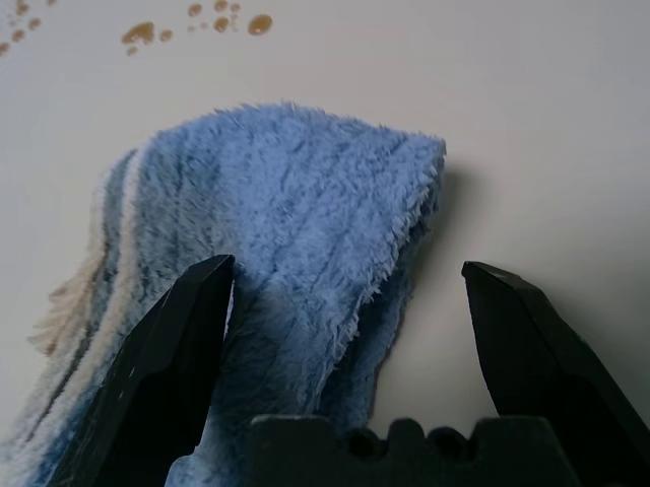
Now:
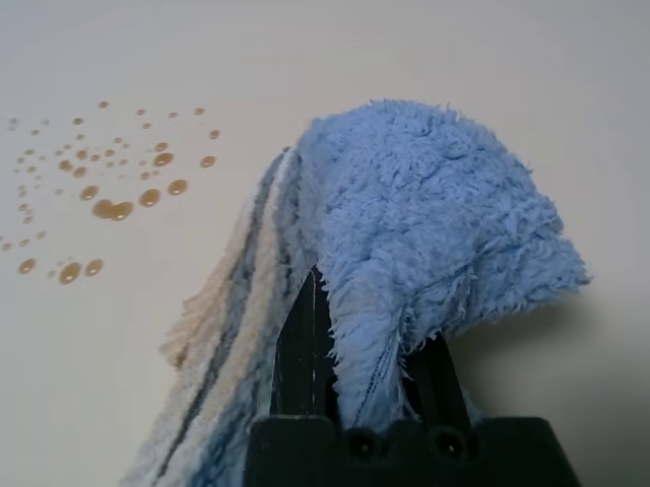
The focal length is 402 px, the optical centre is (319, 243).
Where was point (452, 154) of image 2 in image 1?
moved
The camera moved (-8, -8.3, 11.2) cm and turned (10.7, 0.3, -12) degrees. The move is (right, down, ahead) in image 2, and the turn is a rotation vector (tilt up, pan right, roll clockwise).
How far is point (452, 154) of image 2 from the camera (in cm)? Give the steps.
Same point in image 1: it moved, so can't triangulate
Depth ≈ 8.9 cm
